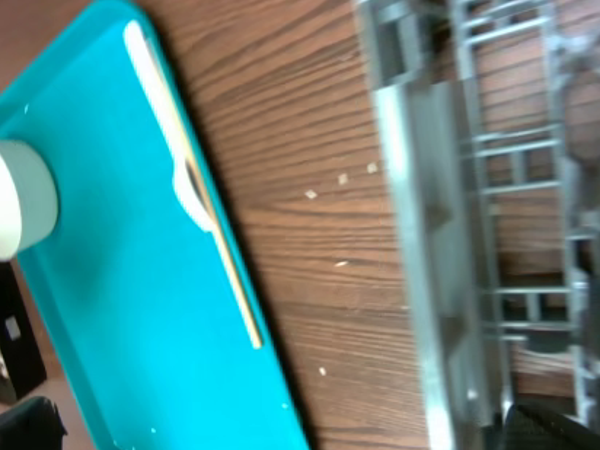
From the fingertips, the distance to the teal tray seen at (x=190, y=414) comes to 37.4 centimetres.
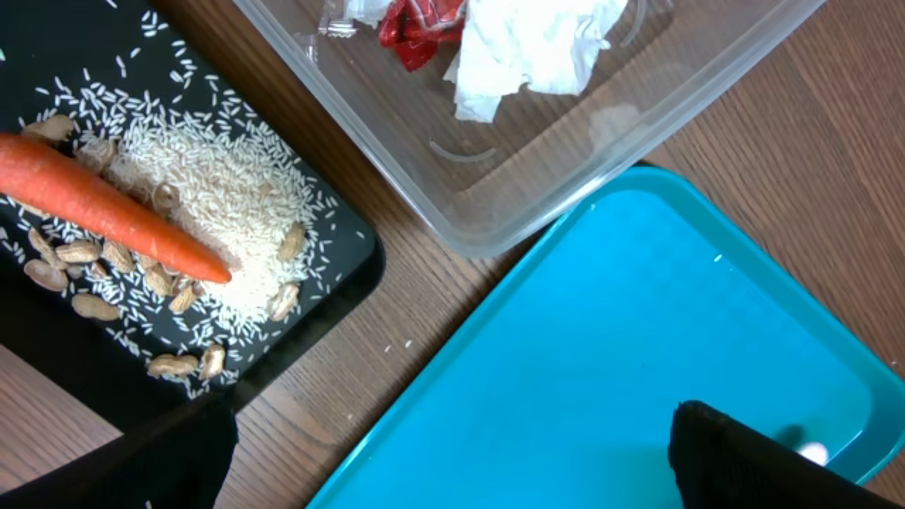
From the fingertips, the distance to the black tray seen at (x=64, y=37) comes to 28.7 centimetres.
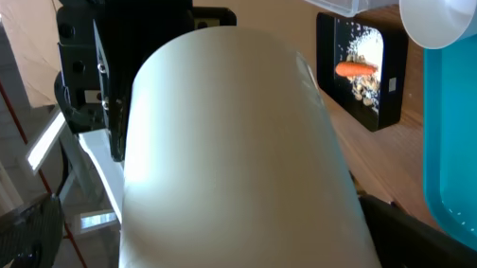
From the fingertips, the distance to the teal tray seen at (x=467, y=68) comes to 43.1 centimetres.
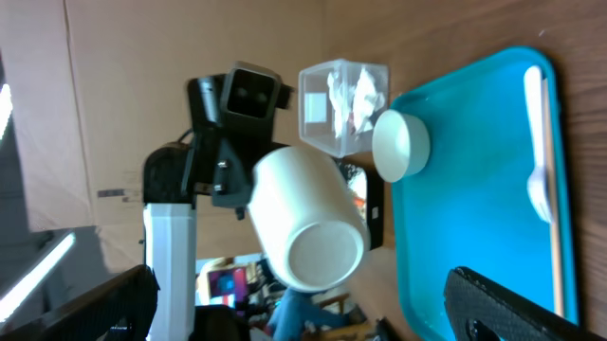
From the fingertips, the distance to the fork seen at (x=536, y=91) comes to 33.3 centimetres.
